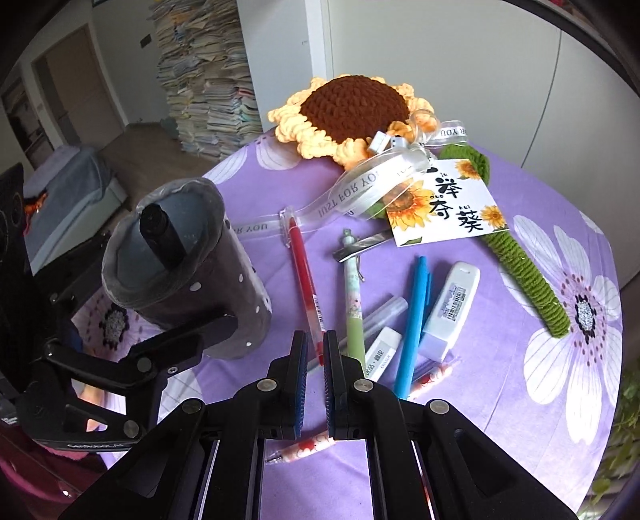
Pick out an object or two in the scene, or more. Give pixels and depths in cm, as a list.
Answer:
- sunflower card (444, 204): 18.4 cm
- blue pen (414, 324): 14.9 cm
- eraser (382, 354): 14.5 cm
- green pen (354, 304): 16.3 cm
- correction tape (450, 308): 14.8 cm
- red pen (304, 280): 17.8 cm

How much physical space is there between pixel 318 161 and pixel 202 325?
238mm

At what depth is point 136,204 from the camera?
1129 mm

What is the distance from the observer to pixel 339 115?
22.3cm

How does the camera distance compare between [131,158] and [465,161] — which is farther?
[131,158]

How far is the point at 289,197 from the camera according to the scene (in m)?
0.240

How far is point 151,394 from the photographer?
0.238 ft

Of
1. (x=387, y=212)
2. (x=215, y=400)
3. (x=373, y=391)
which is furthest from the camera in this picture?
(x=387, y=212)

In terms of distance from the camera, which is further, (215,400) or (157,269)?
(215,400)

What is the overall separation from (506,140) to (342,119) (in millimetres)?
450

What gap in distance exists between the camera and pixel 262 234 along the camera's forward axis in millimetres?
215

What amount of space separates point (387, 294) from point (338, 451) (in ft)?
0.376

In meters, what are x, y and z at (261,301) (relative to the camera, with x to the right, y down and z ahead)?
(-0.035, 0.017, 0.148)

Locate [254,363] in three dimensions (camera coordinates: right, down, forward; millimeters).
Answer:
(-43, 61, 156)

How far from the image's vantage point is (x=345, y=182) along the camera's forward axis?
186 mm

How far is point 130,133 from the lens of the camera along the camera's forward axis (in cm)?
201.6

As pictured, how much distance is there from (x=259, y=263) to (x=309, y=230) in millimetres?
52

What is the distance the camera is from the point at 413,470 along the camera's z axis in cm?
4.2
